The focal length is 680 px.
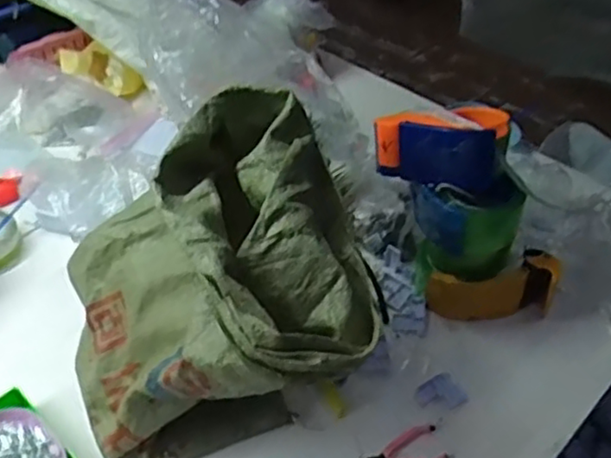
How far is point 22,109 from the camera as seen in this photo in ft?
3.712

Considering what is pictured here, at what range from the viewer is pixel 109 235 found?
72.2 cm

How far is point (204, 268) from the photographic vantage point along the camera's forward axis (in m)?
0.564

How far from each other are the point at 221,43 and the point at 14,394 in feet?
1.534

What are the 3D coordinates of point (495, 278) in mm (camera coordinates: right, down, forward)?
(231, 60, 815)

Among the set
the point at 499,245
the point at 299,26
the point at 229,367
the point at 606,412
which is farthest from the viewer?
the point at 299,26

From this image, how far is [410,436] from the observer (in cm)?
72.4

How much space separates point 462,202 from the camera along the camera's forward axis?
75.2cm

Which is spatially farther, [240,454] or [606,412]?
[606,412]

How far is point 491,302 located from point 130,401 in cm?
44.4

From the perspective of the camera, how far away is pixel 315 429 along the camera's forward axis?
2.452 ft

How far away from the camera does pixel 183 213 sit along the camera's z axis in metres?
0.599

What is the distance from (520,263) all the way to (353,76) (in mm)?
619

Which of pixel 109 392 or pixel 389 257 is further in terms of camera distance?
pixel 389 257

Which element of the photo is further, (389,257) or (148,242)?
(389,257)

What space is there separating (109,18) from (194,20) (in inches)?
16.16

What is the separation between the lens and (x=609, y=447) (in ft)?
3.289

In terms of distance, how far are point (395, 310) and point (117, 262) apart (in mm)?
348

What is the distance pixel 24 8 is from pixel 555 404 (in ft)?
3.404

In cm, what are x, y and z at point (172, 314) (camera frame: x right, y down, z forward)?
(-13.1, 8.5, 67.0)

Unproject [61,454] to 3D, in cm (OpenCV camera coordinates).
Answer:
(-25.6, 23.7, 71.2)

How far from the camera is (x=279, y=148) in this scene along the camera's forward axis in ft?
2.130

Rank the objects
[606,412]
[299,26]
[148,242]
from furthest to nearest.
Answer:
[299,26]
[606,412]
[148,242]
